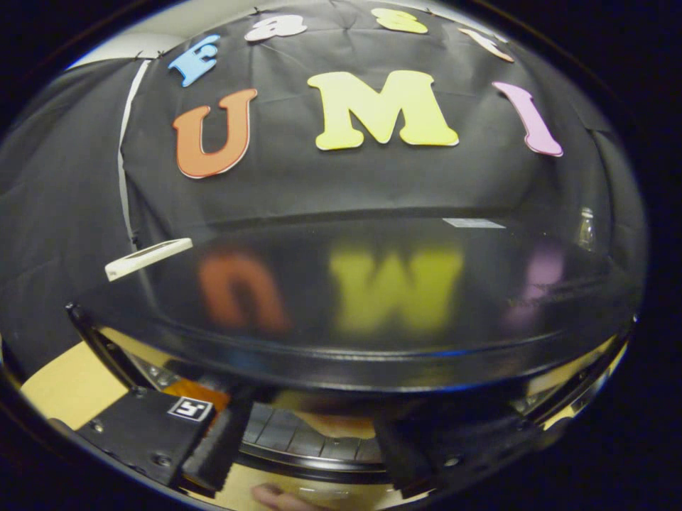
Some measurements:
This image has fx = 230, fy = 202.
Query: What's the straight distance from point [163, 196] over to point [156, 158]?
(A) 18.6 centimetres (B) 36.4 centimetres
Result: (A)
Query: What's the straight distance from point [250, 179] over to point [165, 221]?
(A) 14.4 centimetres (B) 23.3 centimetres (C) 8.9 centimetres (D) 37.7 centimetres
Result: (D)
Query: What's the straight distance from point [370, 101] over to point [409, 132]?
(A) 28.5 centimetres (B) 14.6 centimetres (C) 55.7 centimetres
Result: (B)
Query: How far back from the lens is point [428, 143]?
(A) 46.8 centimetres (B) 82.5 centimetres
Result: (A)
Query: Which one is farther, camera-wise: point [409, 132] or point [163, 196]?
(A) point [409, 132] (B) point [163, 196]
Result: (B)
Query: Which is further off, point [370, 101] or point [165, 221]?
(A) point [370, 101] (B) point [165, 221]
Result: (B)
